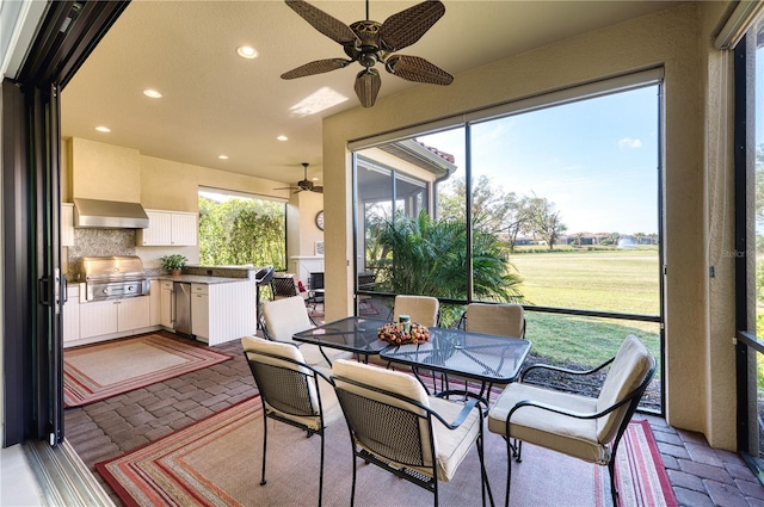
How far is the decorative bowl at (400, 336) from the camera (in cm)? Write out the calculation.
Edge pixels: (377, 334), (430, 334)
Real size ≈ 37.4 cm
Apparent size = 430 - 377 = 53 px
Focal length ≈ 330 px
Distance = focal length × real size / apparent size = 330 × 37.4 / 53 = 232.9 cm
